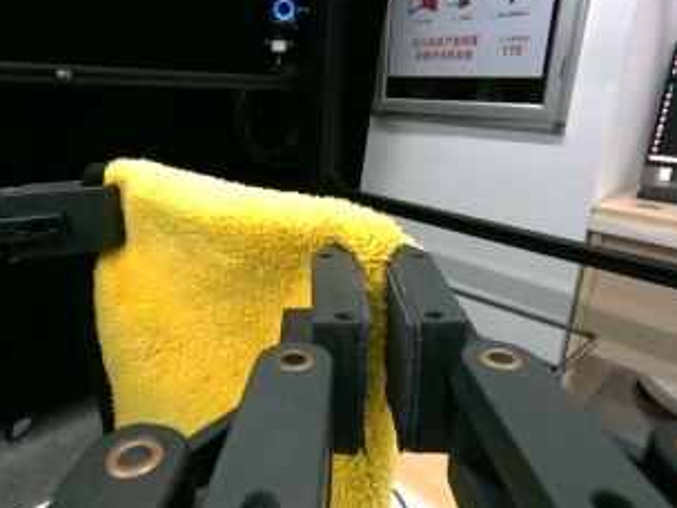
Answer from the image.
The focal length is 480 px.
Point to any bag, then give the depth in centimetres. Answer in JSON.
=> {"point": null, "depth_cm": null}
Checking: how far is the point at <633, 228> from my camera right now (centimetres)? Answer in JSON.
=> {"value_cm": 115.2}
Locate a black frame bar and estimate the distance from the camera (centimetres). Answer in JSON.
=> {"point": [564, 252], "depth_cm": 100.5}
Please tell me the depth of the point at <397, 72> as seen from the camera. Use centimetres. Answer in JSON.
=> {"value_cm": 150.6}
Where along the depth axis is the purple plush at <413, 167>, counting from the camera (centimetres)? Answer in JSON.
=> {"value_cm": null}
